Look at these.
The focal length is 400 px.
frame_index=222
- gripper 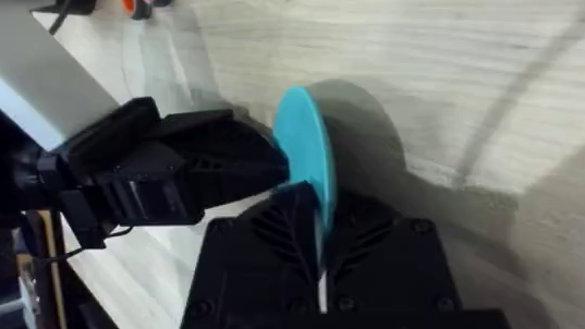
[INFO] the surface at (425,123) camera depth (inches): 7.4
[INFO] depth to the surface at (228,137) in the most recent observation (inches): 10.4
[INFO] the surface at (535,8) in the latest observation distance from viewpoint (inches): 5.7
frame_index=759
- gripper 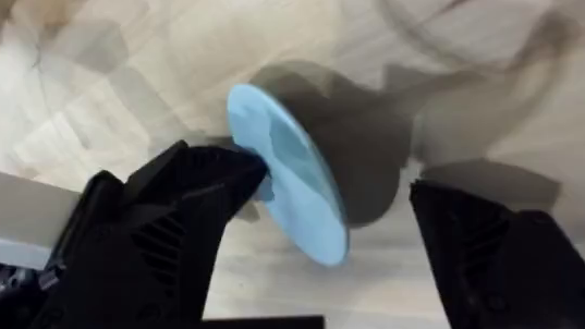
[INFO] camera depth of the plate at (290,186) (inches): 9.3
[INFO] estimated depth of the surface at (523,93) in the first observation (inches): 6.1
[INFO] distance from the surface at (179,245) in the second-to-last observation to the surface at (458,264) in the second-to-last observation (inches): 12.0
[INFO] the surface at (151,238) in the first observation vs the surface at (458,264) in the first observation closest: surface at (458,264) in the first observation
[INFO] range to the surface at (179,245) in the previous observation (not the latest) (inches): 16.6
